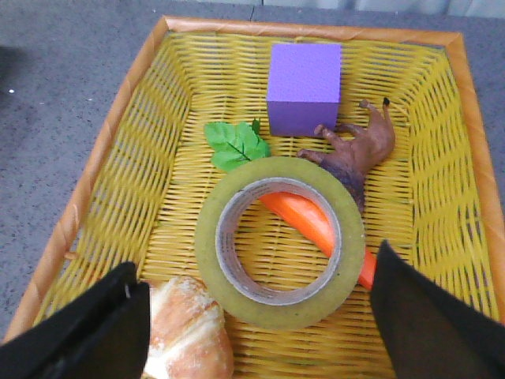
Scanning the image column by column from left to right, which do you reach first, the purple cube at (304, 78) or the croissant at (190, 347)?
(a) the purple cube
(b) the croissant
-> (b) the croissant
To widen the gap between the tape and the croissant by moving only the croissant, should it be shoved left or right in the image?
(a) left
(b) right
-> (a) left
